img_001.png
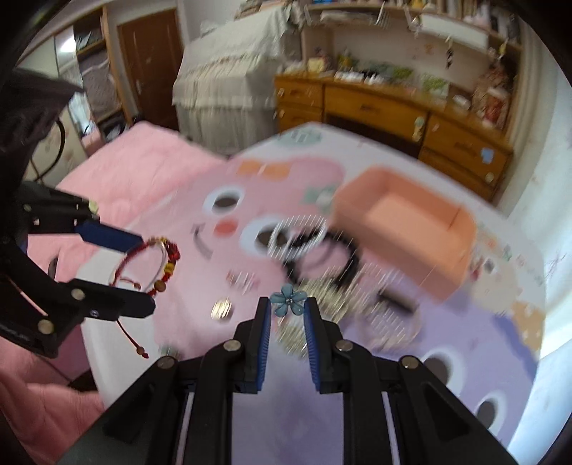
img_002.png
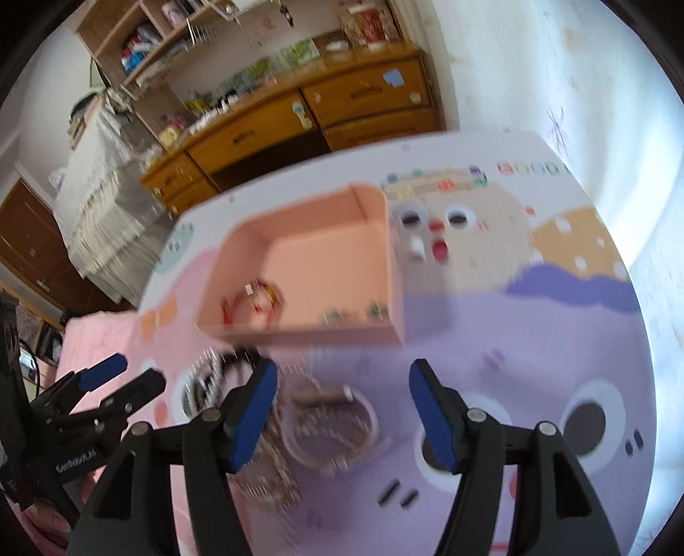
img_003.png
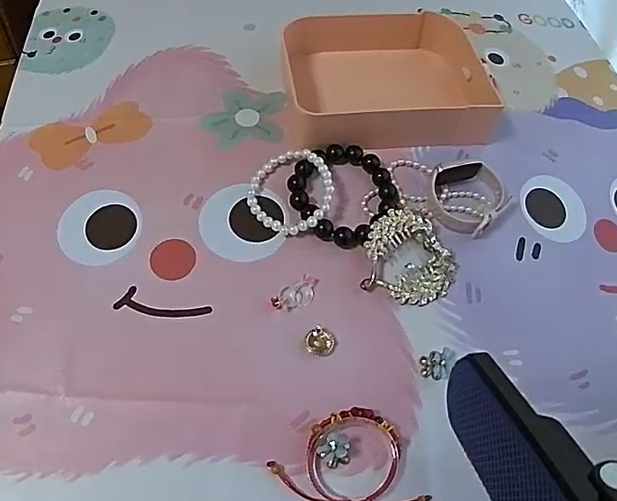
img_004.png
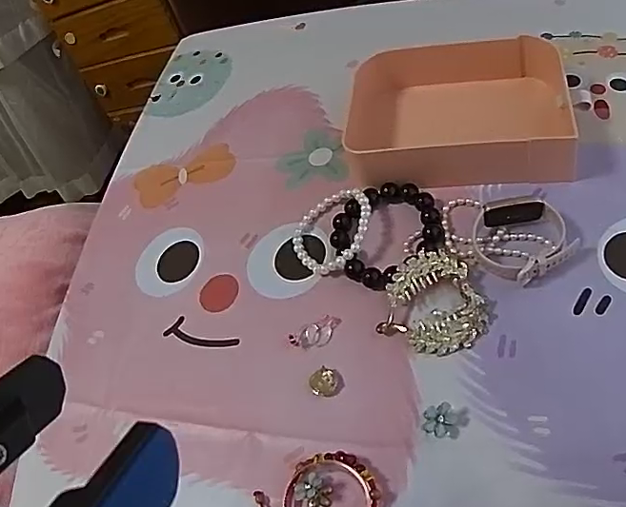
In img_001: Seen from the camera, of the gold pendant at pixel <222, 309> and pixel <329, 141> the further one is pixel <329, 141>.
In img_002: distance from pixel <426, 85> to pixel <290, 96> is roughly 14.8 inches
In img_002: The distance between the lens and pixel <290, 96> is 22.3 inches.
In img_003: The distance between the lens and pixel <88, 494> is 11.8 inches.
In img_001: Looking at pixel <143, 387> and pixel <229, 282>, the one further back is pixel <229, 282>.
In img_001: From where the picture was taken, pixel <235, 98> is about 44.1 inches away.
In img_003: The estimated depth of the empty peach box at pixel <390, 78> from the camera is 19.4 inches.
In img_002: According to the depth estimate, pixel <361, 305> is 8.2 inches from the camera.
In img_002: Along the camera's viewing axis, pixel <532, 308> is 6.1 inches out.
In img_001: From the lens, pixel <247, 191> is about 13.4 inches away.
